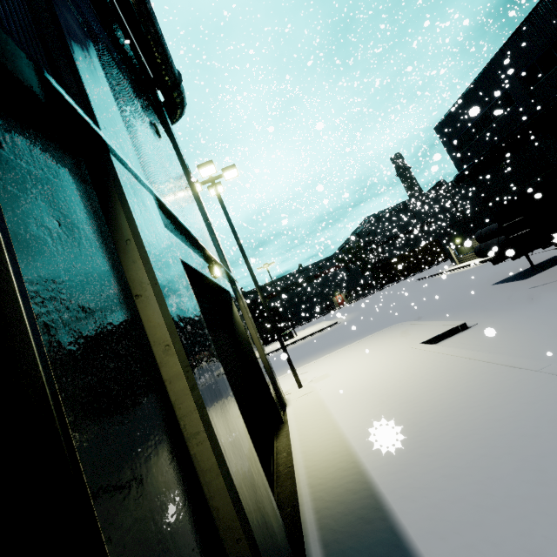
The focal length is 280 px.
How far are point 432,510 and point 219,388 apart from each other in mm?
3090

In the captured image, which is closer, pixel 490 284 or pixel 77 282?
pixel 77 282

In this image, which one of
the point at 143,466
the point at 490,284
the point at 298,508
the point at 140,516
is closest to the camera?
the point at 140,516

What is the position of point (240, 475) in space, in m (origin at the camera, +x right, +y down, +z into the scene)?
(-0.31, 1.64, 2.31)

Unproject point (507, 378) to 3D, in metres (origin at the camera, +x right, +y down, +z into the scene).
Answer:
(4.55, 1.98, 5.53)

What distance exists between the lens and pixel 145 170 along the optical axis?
464 cm

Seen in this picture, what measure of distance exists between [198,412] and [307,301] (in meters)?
58.2

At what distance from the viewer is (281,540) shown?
2.65 m

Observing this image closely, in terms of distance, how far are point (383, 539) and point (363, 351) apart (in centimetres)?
981

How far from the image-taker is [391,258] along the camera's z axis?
6106cm

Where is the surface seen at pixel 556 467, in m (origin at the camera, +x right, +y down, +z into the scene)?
(3.24, 2.21, 3.24)

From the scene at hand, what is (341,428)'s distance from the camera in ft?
21.1

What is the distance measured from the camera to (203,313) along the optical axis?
5.86 meters

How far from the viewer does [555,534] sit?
103 inches

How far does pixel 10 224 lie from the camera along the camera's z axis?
1.33 metres

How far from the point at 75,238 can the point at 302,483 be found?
5408 mm

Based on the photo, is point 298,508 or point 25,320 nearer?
point 25,320

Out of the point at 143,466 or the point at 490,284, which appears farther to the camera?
the point at 490,284

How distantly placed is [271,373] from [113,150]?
28.7 ft

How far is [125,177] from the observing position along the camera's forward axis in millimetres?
2666

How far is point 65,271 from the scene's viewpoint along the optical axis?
62.2 inches

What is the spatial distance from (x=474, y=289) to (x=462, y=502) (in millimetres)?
16979

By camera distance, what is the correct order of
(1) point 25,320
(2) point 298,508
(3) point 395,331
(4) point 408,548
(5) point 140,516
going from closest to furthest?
(1) point 25,320 → (5) point 140,516 → (4) point 408,548 → (2) point 298,508 → (3) point 395,331
